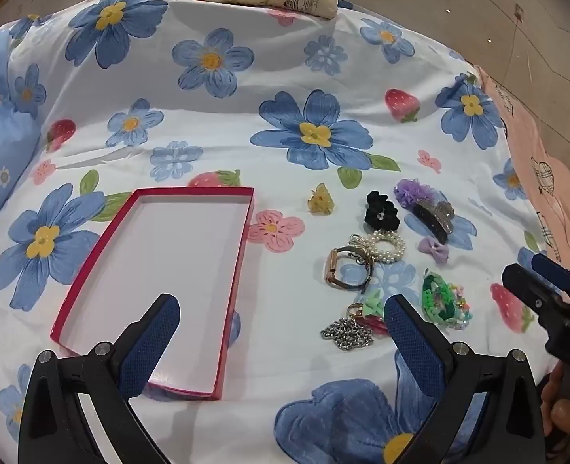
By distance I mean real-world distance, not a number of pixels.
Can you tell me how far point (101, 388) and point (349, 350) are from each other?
22.4 centimetres

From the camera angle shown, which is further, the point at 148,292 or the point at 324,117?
the point at 324,117

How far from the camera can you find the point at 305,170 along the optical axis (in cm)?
42.9

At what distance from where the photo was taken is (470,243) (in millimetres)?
340

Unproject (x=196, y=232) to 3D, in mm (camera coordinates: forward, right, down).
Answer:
(328, -124, 1)

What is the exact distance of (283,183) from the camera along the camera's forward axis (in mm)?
405

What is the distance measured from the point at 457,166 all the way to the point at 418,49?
1.205 feet

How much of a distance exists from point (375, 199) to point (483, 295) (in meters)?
0.236

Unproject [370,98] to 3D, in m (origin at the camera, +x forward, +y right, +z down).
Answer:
(0.548, 0.228, -0.349)

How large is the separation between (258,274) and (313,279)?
2.57 inches

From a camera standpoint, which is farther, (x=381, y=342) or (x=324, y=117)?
(x=324, y=117)

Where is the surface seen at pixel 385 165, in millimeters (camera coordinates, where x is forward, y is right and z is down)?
(496, 224, -147)

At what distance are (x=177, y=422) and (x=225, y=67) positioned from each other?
597mm

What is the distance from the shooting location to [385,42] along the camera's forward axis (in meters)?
0.469

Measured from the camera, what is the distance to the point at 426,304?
0.253 meters

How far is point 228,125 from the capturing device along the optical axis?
0.494 metres

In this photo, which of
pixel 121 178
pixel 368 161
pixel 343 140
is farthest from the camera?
pixel 343 140

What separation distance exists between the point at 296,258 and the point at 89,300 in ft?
0.916

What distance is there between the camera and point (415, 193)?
0.396 meters

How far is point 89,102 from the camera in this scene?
0.384 m

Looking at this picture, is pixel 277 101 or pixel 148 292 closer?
pixel 148 292

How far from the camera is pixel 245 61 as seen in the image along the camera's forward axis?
447 millimetres

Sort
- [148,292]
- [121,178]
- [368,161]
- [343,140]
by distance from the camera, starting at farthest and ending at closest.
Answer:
1. [343,140]
2. [368,161]
3. [121,178]
4. [148,292]
